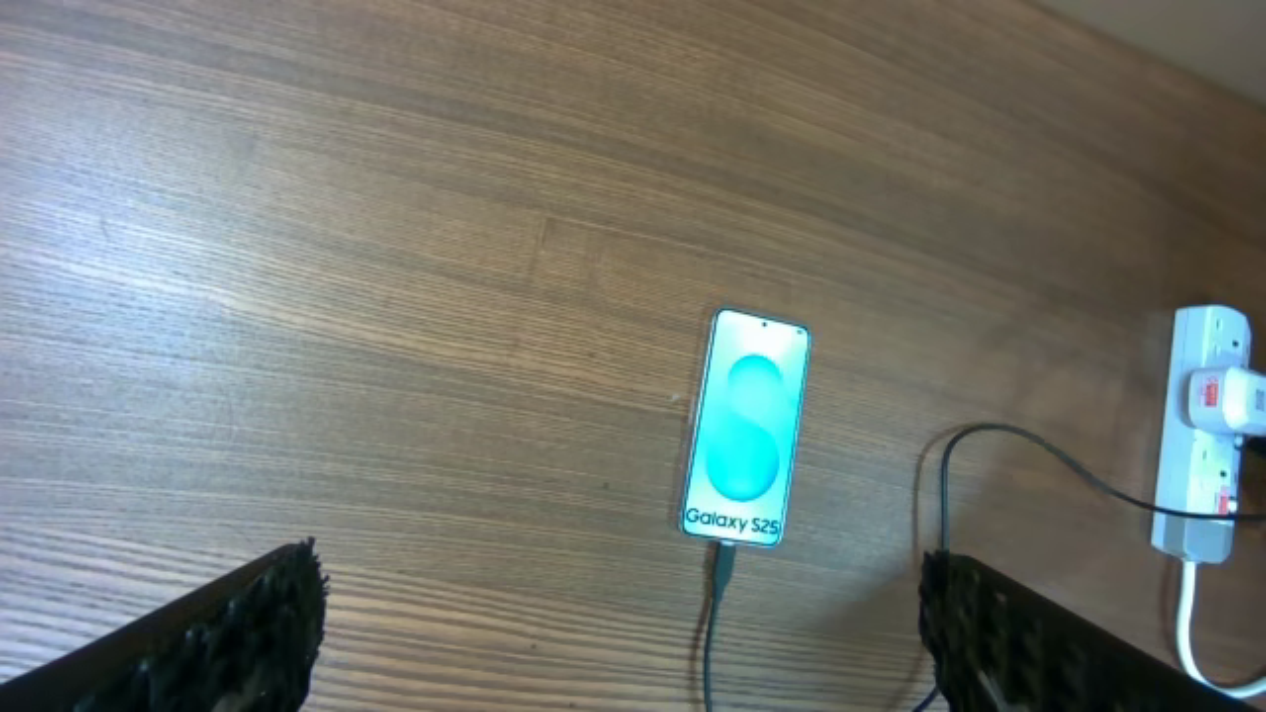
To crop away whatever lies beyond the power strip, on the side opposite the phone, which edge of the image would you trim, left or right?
right
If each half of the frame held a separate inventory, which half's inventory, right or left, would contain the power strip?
right
